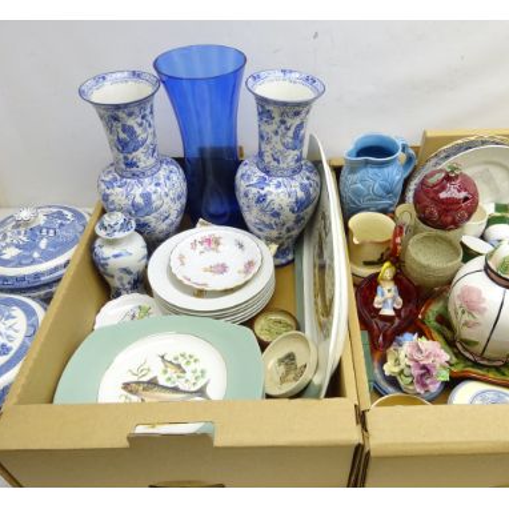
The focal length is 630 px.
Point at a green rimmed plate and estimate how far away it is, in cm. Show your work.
Pixel: (163, 364)
Opposite edges: (64, 369), (259, 356)
Size in pixels = sqrt((259 - 64)^2 + (369 - 356)^2) = 195 px
Physical size ≈ 25.0 cm
Depth = focal length * physical size / size in pixels = 630 * 25.0 / 195 = 80.8 cm
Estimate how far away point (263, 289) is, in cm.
88.7
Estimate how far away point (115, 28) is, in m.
0.95
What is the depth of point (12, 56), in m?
0.96
